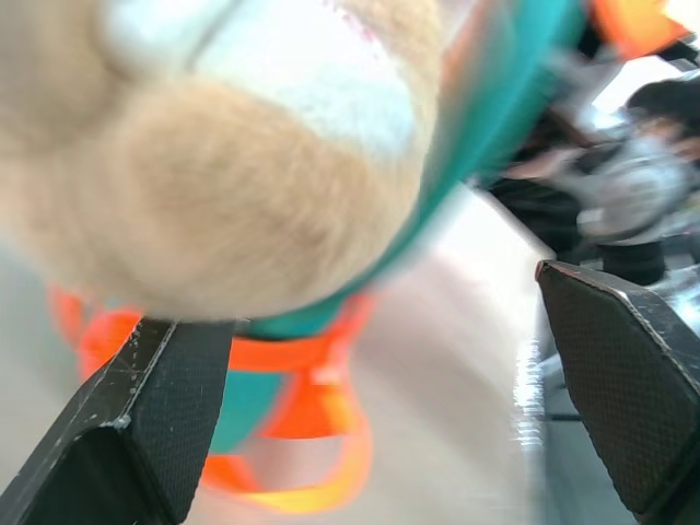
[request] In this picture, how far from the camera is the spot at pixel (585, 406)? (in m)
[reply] 0.080
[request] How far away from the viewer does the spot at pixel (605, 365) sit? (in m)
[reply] 0.075
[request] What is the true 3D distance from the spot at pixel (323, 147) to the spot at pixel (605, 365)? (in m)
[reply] 0.061
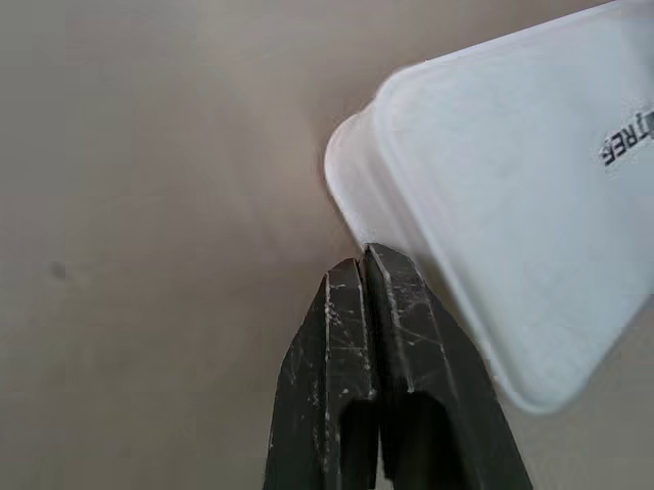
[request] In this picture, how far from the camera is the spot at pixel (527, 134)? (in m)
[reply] 0.113
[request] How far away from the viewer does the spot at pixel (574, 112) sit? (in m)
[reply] 0.124
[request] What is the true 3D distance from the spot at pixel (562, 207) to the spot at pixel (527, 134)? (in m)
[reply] 0.023
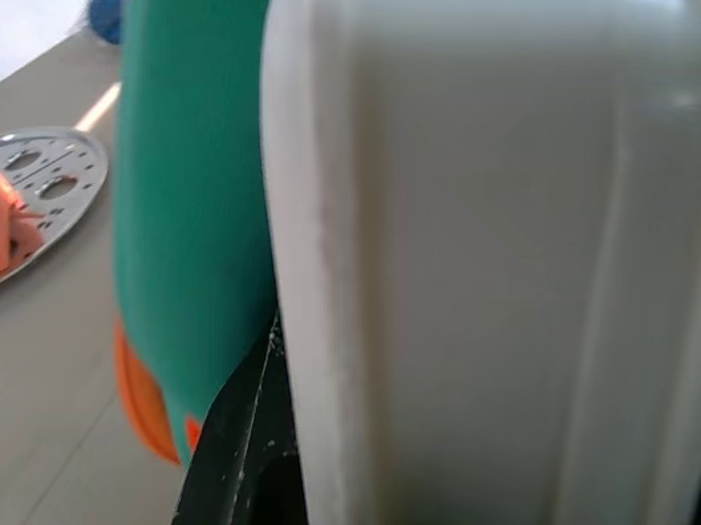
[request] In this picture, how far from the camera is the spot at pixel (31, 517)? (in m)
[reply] 0.226
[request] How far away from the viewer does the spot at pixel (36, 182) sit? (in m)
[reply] 0.395
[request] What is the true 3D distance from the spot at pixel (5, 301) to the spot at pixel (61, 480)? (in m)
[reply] 0.143
